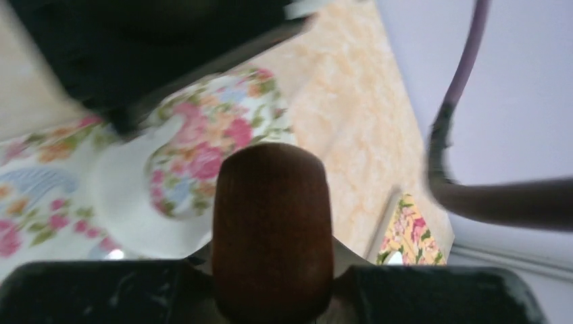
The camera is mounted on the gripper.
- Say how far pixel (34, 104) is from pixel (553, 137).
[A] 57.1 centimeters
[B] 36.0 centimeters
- [A]
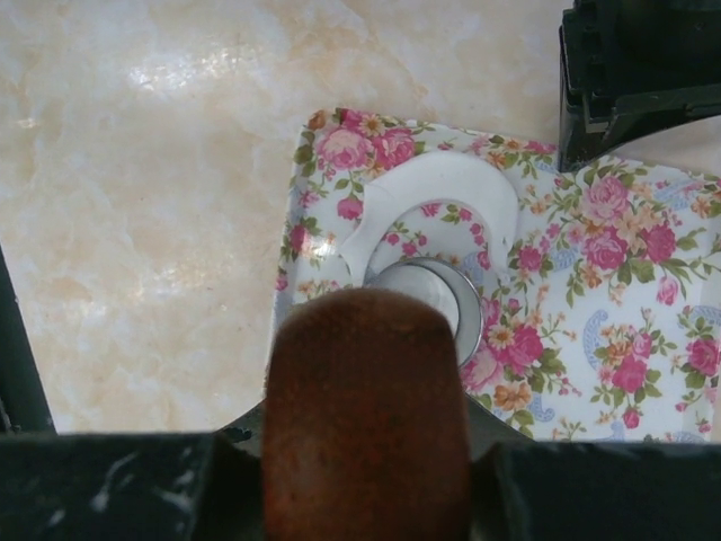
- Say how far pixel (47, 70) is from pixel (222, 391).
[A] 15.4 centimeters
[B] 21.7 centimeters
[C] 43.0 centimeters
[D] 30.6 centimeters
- [B]
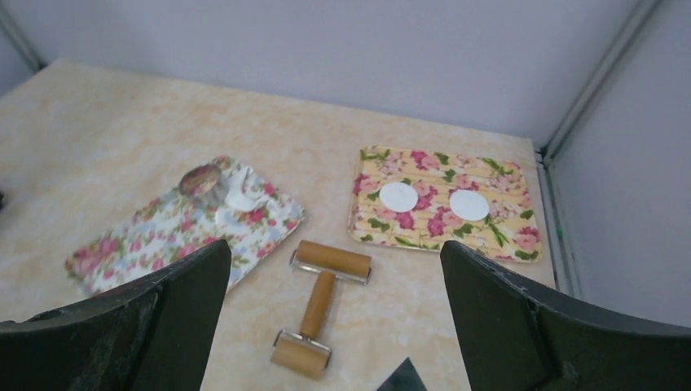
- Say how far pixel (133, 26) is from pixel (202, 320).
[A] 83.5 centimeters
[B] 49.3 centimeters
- [A]
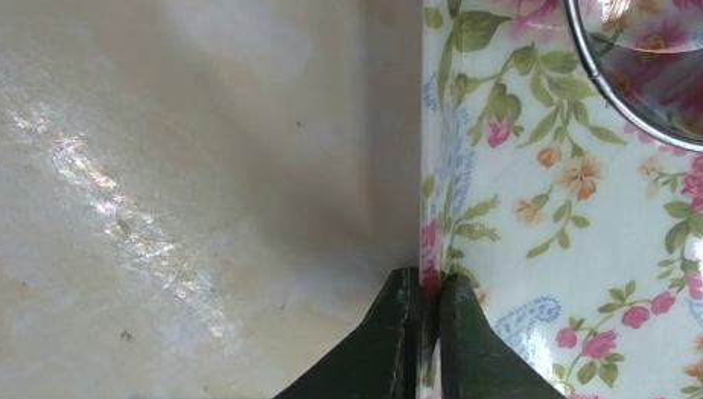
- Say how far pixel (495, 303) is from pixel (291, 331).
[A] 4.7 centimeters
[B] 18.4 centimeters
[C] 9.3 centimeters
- [A]
